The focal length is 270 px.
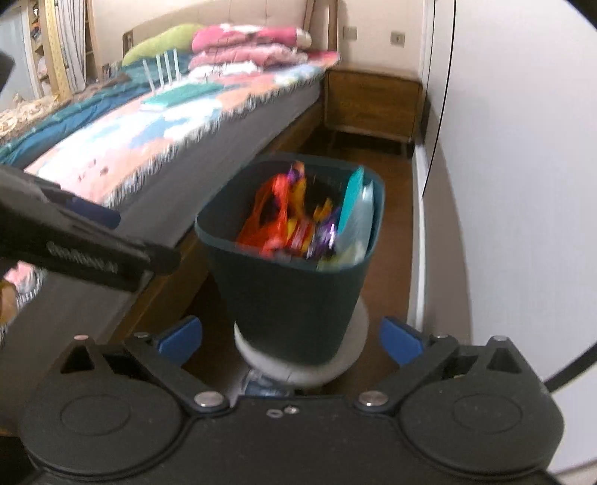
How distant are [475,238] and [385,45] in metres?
1.532

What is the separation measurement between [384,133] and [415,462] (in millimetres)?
1523

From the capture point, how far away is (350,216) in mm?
350

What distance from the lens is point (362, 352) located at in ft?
2.309

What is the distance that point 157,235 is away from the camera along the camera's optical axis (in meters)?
0.488

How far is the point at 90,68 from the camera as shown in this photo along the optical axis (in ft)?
5.780

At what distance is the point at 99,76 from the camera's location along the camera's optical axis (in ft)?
6.184

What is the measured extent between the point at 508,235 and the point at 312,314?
0.279m

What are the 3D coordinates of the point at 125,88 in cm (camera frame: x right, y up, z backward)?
(-72.7, 74.4, -87.9)

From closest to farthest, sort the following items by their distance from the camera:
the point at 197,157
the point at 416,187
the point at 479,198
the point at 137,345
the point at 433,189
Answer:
the point at 137,345
the point at 479,198
the point at 197,157
the point at 433,189
the point at 416,187

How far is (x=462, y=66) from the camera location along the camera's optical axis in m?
0.489

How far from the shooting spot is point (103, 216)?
0.549ft

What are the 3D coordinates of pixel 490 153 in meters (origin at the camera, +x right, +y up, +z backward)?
(0.329, 0.179, -0.355)

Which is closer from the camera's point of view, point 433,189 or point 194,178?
point 194,178

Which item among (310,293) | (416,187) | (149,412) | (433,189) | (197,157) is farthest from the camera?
(416,187)

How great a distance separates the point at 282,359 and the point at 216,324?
0.311 meters

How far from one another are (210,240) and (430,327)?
1.638 ft

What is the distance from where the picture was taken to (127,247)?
4.78 inches

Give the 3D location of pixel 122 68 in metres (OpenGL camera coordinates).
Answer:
(-1.188, 1.333, -1.322)

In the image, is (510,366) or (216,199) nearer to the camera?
(510,366)

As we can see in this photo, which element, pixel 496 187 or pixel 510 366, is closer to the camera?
pixel 510 366

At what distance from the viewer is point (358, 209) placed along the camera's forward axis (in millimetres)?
350

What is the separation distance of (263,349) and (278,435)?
47.3 centimetres
